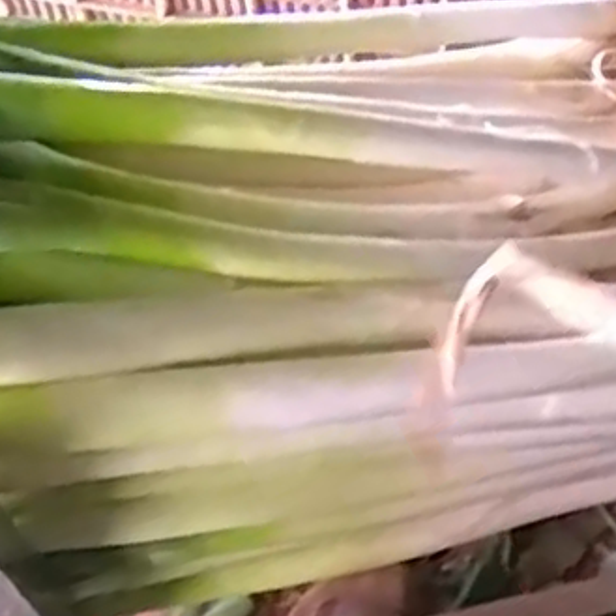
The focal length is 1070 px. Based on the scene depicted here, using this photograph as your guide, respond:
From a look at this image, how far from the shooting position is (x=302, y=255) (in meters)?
0.460

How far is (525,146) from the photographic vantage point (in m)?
0.500

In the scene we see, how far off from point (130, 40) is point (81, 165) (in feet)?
0.395

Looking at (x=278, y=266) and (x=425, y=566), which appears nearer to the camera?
(x=278, y=266)

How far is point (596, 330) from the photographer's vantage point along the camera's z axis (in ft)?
0.921

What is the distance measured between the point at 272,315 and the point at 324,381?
36 millimetres

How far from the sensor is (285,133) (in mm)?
458

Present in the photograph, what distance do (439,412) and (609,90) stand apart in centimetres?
21.7

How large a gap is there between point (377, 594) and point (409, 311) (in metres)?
0.303

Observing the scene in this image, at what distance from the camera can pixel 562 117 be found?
21.91 inches

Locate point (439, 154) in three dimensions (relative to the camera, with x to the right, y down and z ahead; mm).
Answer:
(62, -72, 497)

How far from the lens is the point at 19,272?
1.342 ft

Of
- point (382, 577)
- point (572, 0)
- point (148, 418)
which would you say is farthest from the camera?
point (382, 577)

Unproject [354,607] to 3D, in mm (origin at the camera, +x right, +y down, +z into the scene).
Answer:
(31, 189, 712)

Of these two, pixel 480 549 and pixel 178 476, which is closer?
pixel 178 476

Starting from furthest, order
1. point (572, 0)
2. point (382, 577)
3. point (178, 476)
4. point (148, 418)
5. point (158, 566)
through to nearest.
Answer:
1. point (382, 577)
2. point (572, 0)
3. point (158, 566)
4. point (178, 476)
5. point (148, 418)

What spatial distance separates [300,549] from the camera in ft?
1.855

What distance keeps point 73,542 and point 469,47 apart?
12.81 inches

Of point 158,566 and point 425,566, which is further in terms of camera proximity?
point 425,566

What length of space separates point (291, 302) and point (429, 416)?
0.078 meters

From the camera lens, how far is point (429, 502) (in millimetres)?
555

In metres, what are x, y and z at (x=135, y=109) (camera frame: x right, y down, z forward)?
(-0.069, -0.080, 0.428)

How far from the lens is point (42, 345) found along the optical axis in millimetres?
412
